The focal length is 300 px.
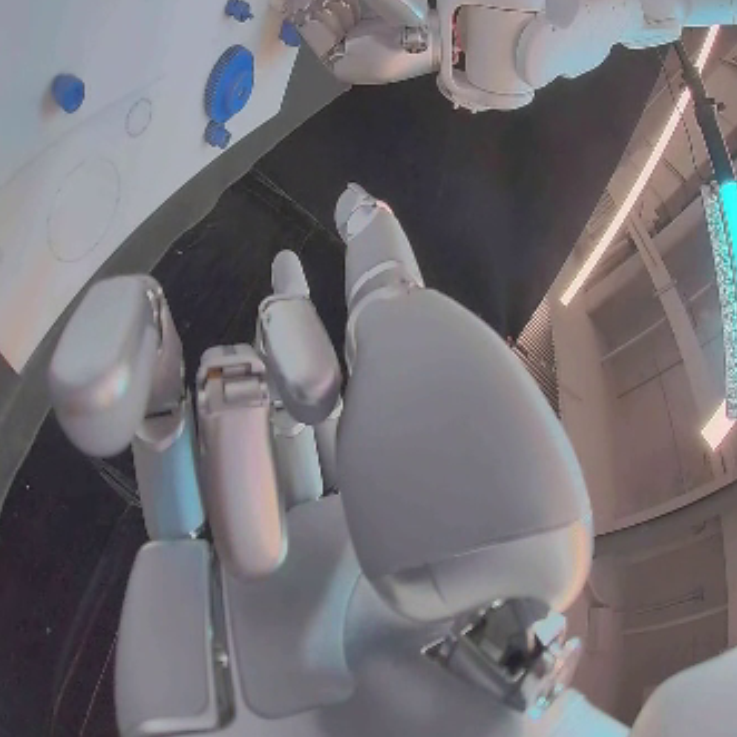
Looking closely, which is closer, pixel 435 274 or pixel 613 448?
pixel 435 274

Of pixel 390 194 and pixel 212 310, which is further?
pixel 390 194

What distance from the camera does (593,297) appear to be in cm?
249.0

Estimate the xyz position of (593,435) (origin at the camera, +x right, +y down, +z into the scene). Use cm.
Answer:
(160.0, 43.8, 179.4)

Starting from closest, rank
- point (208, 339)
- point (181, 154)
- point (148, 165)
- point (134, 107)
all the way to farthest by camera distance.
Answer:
point (134, 107) → point (148, 165) → point (181, 154) → point (208, 339)

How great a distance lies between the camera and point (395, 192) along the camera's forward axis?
3.129 ft

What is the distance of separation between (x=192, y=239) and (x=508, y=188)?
1.08 metres

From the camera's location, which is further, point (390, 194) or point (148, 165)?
point (390, 194)

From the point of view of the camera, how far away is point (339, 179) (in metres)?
0.90

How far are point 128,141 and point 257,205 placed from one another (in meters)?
0.76

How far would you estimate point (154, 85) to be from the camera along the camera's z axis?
0.435ft

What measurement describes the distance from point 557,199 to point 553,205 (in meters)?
0.03

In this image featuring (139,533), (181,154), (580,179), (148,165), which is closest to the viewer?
(148,165)

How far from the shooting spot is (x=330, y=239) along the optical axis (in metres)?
0.93

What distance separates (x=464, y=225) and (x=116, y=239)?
1082 mm

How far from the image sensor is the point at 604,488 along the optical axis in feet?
5.66

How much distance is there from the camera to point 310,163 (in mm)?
863

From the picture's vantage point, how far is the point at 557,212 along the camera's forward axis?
1013mm

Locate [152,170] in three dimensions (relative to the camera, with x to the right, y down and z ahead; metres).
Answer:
(-0.179, -0.122, 0.184)

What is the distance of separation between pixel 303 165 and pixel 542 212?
36.72 inches

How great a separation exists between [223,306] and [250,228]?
8.35 inches

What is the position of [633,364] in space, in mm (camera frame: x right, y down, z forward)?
(2305, 57, 2015)

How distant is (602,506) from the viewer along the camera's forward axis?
1.66 m
